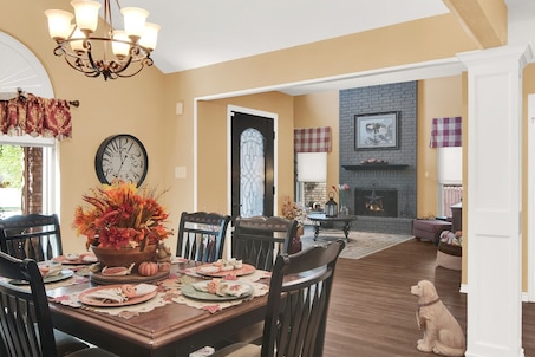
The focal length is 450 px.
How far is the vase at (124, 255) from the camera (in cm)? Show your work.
Endpoints: (95, 256), (156, 254)
Physical size: about 30.6 cm
Size in pixels = sqrt((156 - 95)^2 + (256 - 254)^2) = 61 px
Depth = focal length * physical size / size in pixels = 450 * 30.6 / 61 = 225.7 cm
